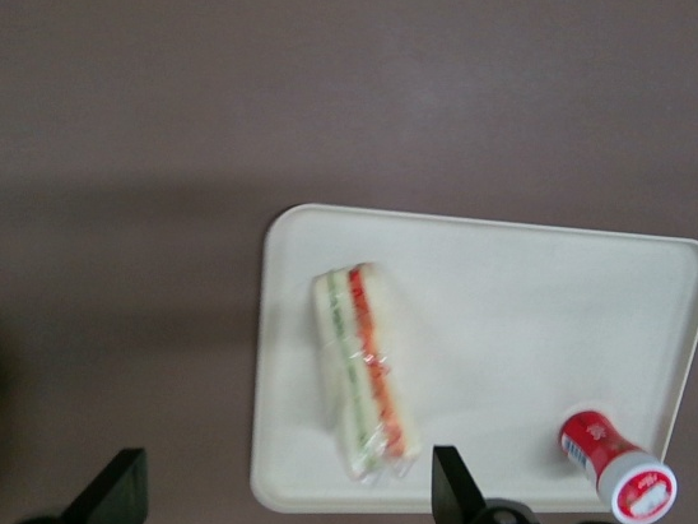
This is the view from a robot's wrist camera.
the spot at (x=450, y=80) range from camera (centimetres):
36
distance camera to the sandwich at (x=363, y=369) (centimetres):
34
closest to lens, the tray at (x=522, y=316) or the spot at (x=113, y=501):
spot at (x=113, y=501)
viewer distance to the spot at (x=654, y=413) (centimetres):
45
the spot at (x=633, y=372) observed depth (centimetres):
44
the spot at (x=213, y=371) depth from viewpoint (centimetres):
40
